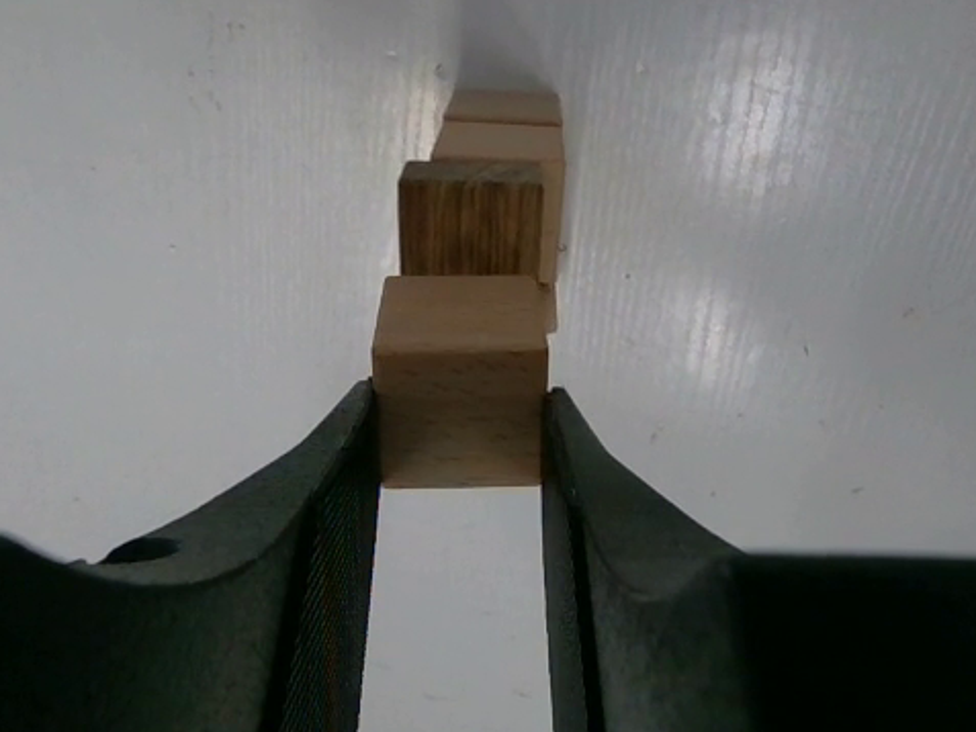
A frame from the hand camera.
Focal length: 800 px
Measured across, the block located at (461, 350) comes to 1.2 inches.
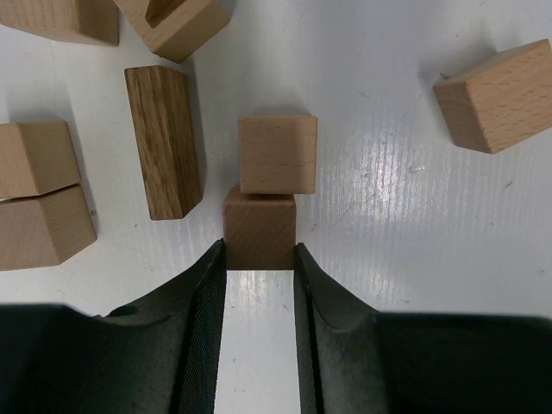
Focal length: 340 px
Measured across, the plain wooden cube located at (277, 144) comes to 1.1 inches.
